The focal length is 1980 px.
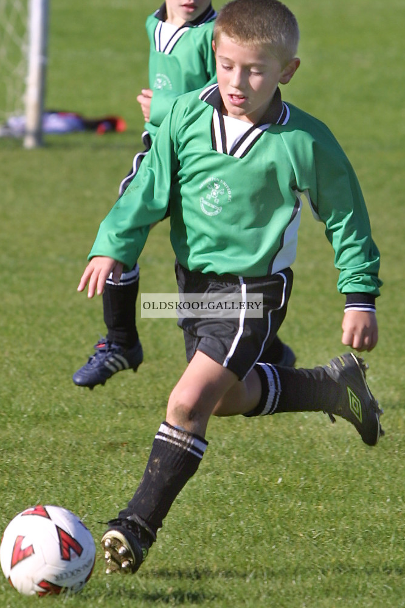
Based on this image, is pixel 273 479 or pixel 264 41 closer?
pixel 264 41

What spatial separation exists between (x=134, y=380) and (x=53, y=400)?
84 centimetres

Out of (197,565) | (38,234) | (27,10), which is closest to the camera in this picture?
(197,565)

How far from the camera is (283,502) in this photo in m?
7.01

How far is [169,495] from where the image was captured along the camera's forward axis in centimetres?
596

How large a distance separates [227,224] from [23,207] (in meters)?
10.4

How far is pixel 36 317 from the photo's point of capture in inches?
446

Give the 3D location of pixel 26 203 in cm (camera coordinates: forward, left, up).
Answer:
(1694, 151, 86)

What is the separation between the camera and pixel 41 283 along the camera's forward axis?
500 inches

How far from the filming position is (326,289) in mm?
13055

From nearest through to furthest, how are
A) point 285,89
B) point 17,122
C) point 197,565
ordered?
point 197,565, point 17,122, point 285,89

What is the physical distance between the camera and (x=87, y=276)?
6.05 meters

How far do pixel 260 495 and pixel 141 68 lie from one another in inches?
958

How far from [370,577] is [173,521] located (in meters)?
0.97

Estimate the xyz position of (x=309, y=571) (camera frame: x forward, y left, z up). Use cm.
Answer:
(602, -32, -81)

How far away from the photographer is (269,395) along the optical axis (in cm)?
728

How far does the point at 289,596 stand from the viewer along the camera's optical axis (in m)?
5.68

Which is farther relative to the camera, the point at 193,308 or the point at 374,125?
the point at 374,125

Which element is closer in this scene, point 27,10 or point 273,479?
point 273,479

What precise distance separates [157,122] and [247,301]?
2098mm

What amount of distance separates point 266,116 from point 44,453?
79.1 inches

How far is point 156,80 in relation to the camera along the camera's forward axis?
903 centimetres

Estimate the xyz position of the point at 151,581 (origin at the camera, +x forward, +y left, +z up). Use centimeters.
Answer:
(580, 15, -81)
